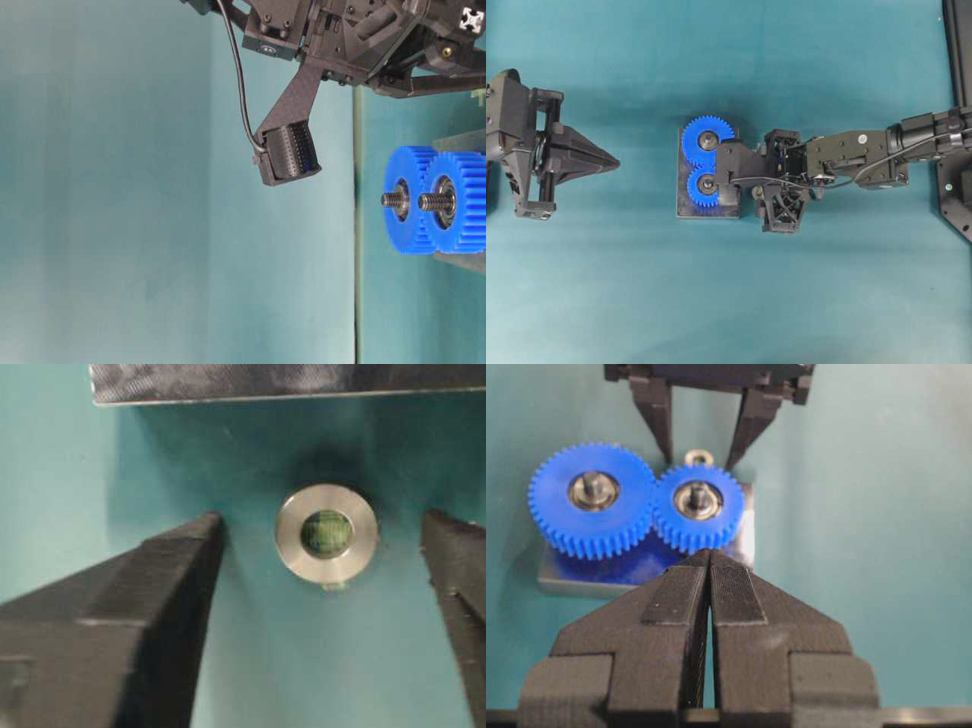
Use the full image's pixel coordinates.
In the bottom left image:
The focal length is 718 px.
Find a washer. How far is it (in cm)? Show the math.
Pixel: (327, 534)
Endpoints: (276, 520), (374, 547)
Size in pixels = sqrt((374 - 276)^2 + (547 - 520)^2) = 102 px
Physical size ≈ 2.4 cm
Depth = focal length * physical size / size in pixels = 718 * 2.4 / 102 = 16.9 cm
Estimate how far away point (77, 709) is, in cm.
7.8
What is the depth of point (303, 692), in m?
0.180
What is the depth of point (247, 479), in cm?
16.5
